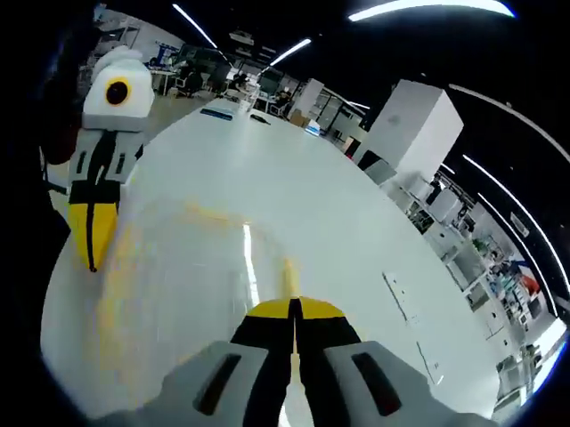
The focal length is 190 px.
> How far is the surface at <404, 194> from where the picture was taken, in millimetres? Format: JSON
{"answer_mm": 2675}
> Tell me how far into the scene the surface at <362, 148> sits, measured from the camera. In millimetres, please. Format: JSON
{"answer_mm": 3322}
> How far is the surface at <419, 93> from where the picture was taken, in millimetres? Format: JSON
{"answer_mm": 2164}
> camera to the surface at <323, 278> distance pls
In millimetres, please. Format: JSON
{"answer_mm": 293}
> Estimate how far from the lens the surface at <276, 223> is. In millimetres, please. Format: JSON
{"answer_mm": 348}
> What's the camera depth reading for the surface at <179, 141>, in millimetres? Format: JSON
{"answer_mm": 416}
